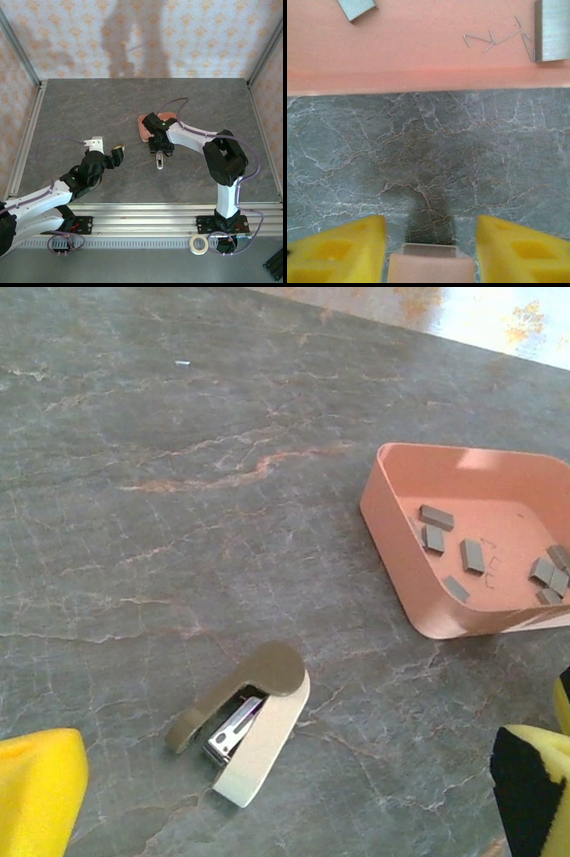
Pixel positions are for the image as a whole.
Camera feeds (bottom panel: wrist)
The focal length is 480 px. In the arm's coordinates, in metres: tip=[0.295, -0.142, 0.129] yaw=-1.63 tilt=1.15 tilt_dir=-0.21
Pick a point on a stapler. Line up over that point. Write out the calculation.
Stapler: at (258, 730)
Going straight down, the gripper lands at: (189, 851)
Error right in the picture ≈ 0.020 m
Error up in the picture ≈ 0.041 m
Picture right, in the arm's axes = (cos(yaw), sin(yaw)) = (cos(-1.63), sin(-1.63)) = (-0.059, -0.998)
Picture up, in the arm's axes = (-sin(yaw), cos(yaw)) = (0.998, -0.059)
Move = error right * picture right + error up * picture up = 0.020 * (-0.059, -0.998) + 0.041 * (0.998, -0.059) = (0.040, -0.022) m
New position = tip + move = (0.295, -0.142) + (0.040, -0.022) = (0.335, -0.164) m
Distance to move = sqrt(0.040^2 + (-0.022)^2) = 0.046 m
Lined up before the move (within 0.02 m)? 0.046 >= 0.02, so no
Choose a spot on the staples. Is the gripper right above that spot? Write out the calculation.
Staples: at (475, 553)
Going straight down, the gripper lands at: (189, 851)
Error right in the picture ≈ 0.173 m
Error up in the picture ≈ 0.187 m
Picture right, in the arm's axes = (cos(yaw), sin(yaw)) = (cos(-1.63), sin(-1.63)) = (-0.059, -0.998)
Picture up, in the arm's axes = (-sin(yaw), cos(yaw)) = (0.998, -0.059)
Move = error right * picture right + error up * picture up = 0.173 * (-0.059, -0.998) + 0.187 * (0.998, -0.059) = (0.176, -0.184) m
New position = tip + move = (0.295, -0.142) + (0.176, -0.184) = (0.471, -0.326) m
Distance to move = sqrt(0.176^2 + (-0.184)^2) = 0.255 m
Lined up (within 0.02 m)? 0.255 >= 0.02, so no
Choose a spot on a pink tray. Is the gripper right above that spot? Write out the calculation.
Pink tray: at (395, 563)
Going straight down, the gripper lands at: (189, 851)
Error right in the picture ≈ 0.103 m
Error up in the picture ≈ 0.154 m
Picture right, in the arm's axes = (cos(yaw), sin(yaw)) = (cos(-1.63), sin(-1.63)) = (-0.059, -0.998)
Picture up, in the arm's axes = (-sin(yaw), cos(yaw)) = (0.998, -0.059)
Move = error right * picture right + error up * picture up = 0.103 * (-0.059, -0.998) + 0.154 * (0.998, -0.059) = (0.148, -0.112) m
New position = tip + move = (0.295, -0.142) + (0.148, -0.112) = (0.443, -0.254) m
Distance to move = sqrt(0.148^2 + (-0.112)^2) = 0.186 m
Lined up (within 0.02 m)? 0.186 >= 0.02, so no
